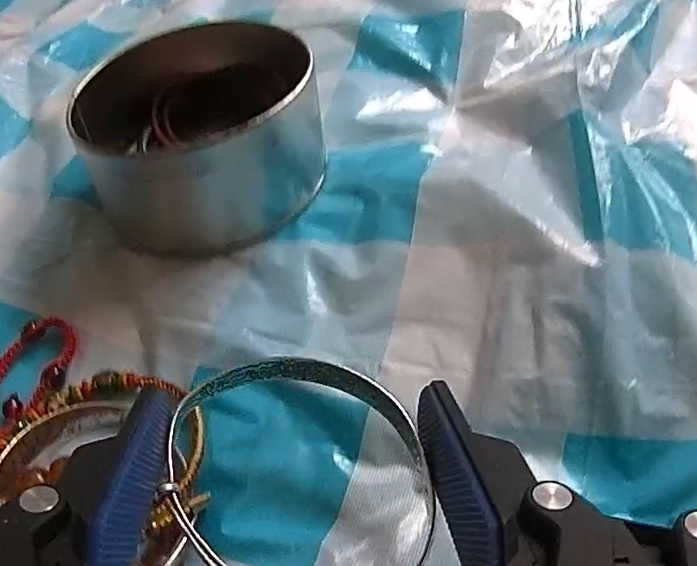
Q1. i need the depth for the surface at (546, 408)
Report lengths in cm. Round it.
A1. 13

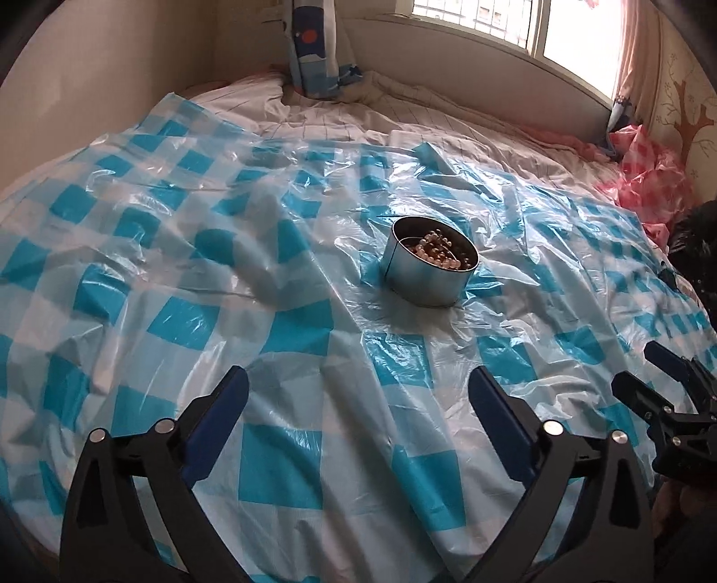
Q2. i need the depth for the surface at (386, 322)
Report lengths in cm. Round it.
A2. 25

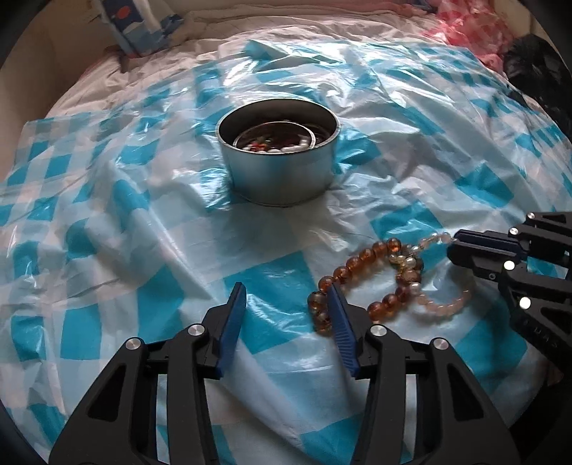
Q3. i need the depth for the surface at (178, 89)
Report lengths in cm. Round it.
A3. 33

